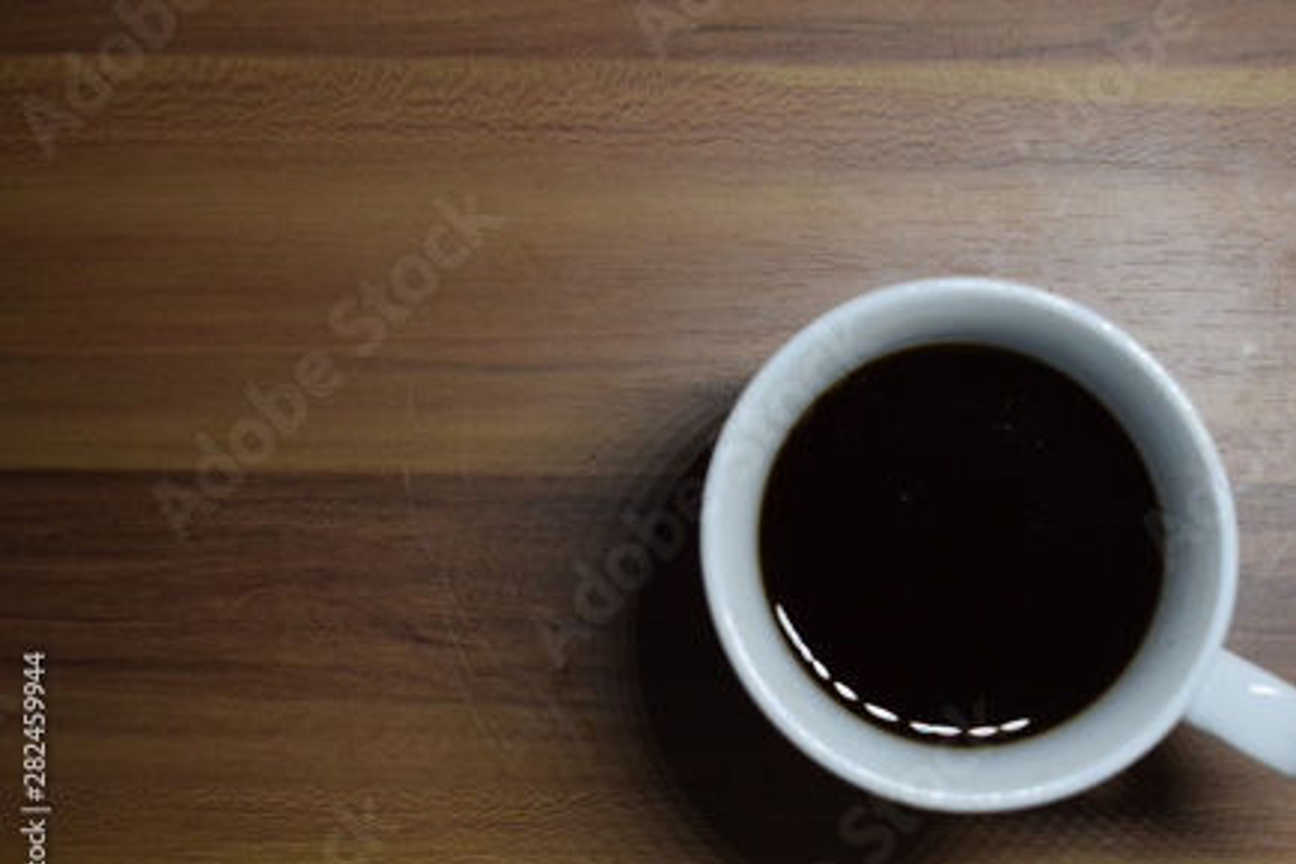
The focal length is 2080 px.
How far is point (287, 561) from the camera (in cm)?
37.0
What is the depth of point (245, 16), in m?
0.376
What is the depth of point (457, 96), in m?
0.375
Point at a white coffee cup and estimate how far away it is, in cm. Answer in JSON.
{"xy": [1178, 618], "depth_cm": 33.2}
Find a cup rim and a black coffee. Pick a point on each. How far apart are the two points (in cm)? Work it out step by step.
Cup rim: pixel (773, 439), depth ≈ 33.7 cm
Black coffee: pixel (960, 543), depth ≈ 35.1 cm
Offset in the image plane ≈ 3.6 cm
Depth offset = 35.1 - 33.7 = 1.4 cm
Straight-line distance = √(offset in the image plane² + depth offset²) = √(3.6² + 1.4²) = 3.9 cm
